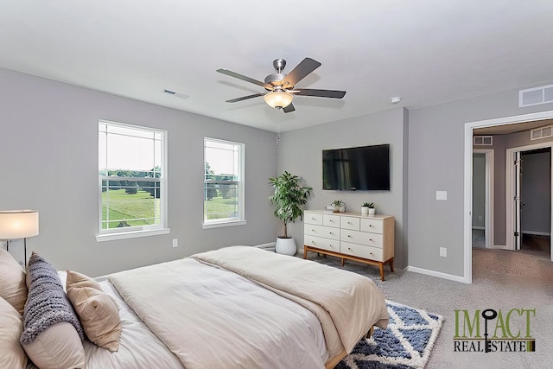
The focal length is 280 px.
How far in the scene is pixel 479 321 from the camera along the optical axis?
2666 millimetres

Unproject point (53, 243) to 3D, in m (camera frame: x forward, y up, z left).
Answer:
(3.23, -0.68, 2.58)

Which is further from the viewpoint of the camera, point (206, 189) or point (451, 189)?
point (206, 189)

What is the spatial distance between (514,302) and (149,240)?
180 inches

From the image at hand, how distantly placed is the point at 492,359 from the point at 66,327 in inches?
109

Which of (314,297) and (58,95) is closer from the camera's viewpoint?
(314,297)

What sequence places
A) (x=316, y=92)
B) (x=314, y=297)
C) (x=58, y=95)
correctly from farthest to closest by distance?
(x=58, y=95), (x=316, y=92), (x=314, y=297)

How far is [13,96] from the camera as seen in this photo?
117 inches

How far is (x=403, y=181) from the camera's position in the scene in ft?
13.8

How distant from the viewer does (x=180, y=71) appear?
2926 millimetres

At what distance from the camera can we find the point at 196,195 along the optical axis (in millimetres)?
4613

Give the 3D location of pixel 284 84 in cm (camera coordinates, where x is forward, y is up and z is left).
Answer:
(237, 85, -7)

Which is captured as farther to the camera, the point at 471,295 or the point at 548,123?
the point at 548,123

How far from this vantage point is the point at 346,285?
2014mm

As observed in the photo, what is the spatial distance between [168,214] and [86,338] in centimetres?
304

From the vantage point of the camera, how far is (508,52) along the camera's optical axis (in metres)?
2.52

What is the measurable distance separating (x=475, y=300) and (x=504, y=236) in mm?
3413

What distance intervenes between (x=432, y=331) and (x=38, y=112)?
4586mm

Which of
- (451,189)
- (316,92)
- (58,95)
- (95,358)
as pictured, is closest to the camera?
(95,358)

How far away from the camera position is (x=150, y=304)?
1.65 m

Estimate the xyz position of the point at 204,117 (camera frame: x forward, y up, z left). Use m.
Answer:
(4.69, 1.12, 1.21)

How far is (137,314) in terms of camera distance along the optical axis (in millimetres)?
1605

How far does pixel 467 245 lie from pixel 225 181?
3872 mm
